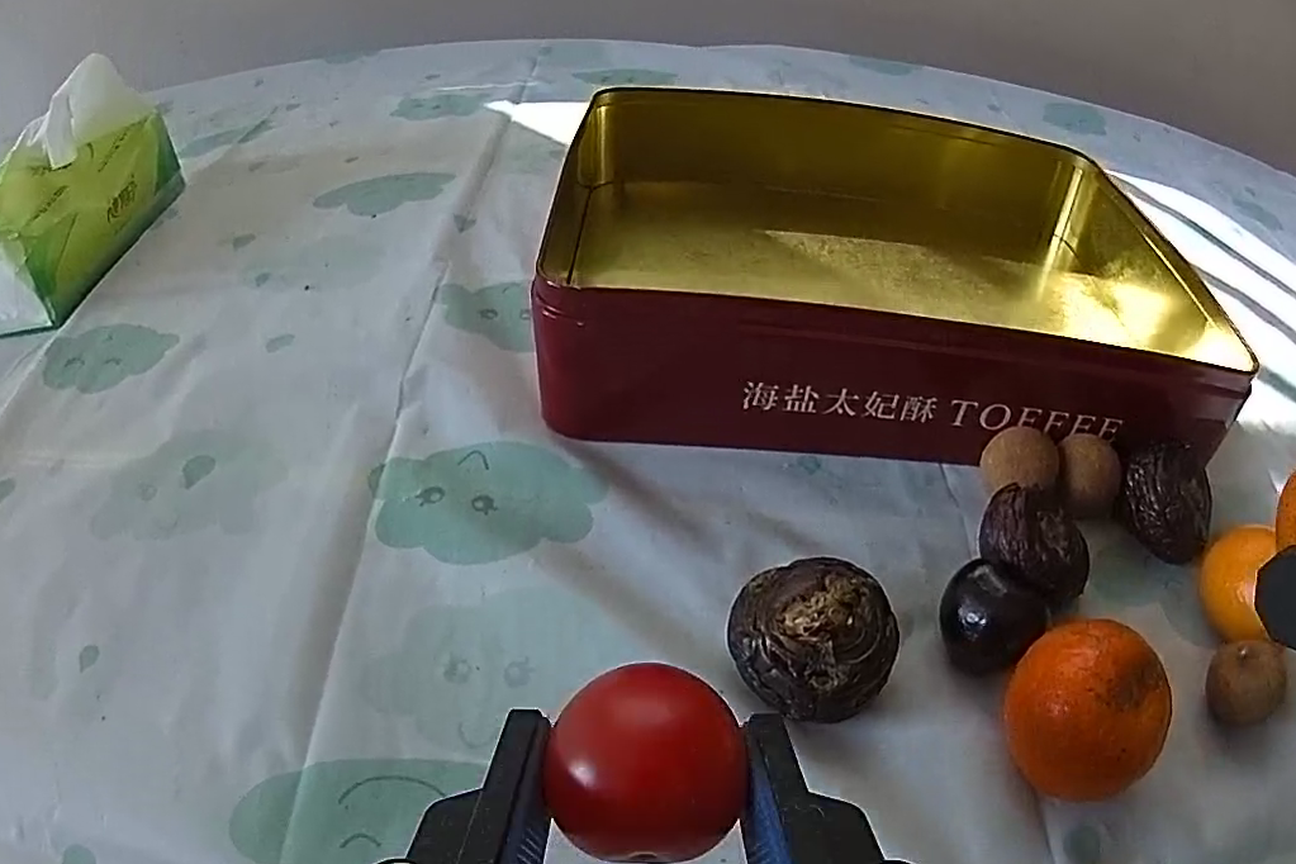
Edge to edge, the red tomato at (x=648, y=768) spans one inch.
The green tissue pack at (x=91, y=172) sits eleven inches from the camera.
